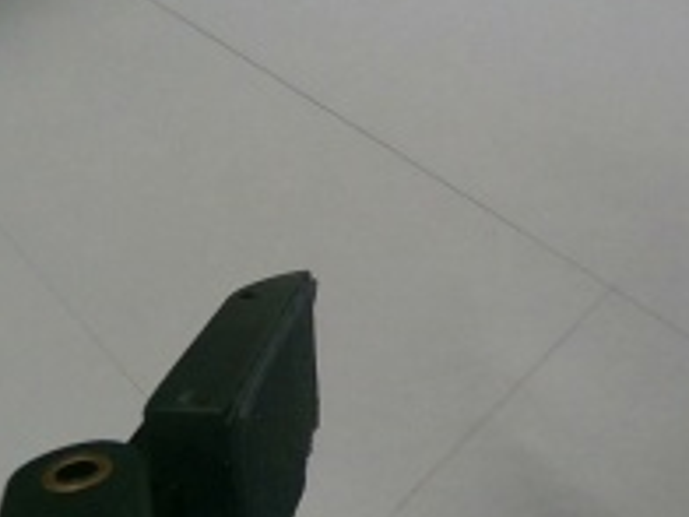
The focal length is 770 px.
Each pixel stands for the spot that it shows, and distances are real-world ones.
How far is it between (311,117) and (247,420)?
17.1 centimetres

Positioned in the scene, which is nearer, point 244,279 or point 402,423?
point 402,423

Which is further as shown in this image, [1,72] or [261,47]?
[1,72]

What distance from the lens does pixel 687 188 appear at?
182 millimetres

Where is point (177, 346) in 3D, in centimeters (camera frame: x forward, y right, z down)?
(19.6, -4.1, 2.2)

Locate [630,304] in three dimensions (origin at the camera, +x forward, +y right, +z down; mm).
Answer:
(167, 65, 10)

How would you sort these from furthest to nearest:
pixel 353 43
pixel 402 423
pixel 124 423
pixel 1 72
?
pixel 1 72
pixel 353 43
pixel 124 423
pixel 402 423

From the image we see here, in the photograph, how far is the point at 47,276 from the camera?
223mm

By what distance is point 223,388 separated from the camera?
0.246 ft

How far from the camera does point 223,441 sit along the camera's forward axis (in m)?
0.07

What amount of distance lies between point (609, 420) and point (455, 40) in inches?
5.30

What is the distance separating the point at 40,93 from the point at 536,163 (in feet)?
0.57

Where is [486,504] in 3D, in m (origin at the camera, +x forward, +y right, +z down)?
(0.149, 0.029, 0.049)

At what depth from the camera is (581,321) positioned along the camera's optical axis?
168mm

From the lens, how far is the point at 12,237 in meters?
0.24

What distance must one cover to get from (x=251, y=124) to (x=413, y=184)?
0.06 m

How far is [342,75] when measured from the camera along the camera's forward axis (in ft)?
0.79

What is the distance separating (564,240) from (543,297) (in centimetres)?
1.7

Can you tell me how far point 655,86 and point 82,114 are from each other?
18.0 cm

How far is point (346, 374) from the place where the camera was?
0.18 m

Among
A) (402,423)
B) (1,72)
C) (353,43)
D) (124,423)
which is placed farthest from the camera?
(1,72)

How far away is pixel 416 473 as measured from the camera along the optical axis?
15.8cm
